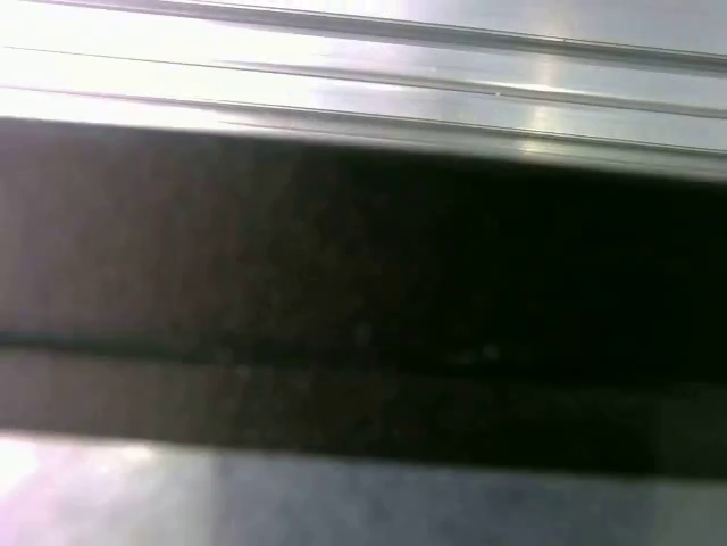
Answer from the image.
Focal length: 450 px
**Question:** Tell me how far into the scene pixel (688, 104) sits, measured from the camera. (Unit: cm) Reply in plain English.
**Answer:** Roughly 19.4 cm.

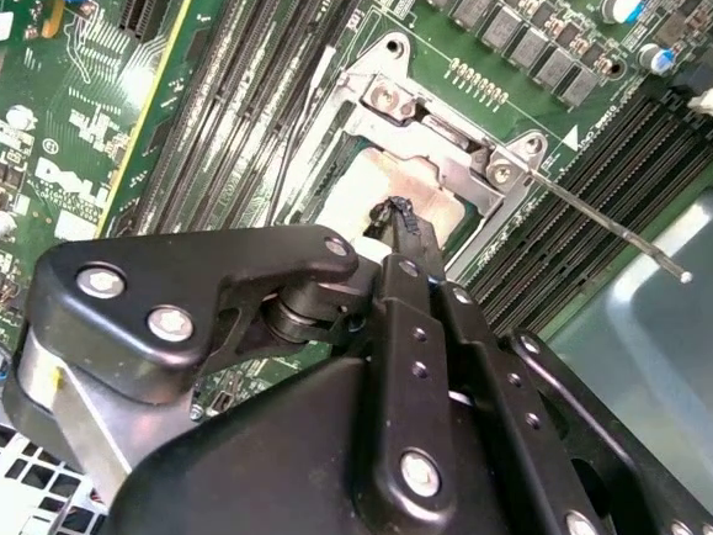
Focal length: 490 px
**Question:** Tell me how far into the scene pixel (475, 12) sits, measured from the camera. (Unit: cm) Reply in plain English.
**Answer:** Roughly 13.8 cm.

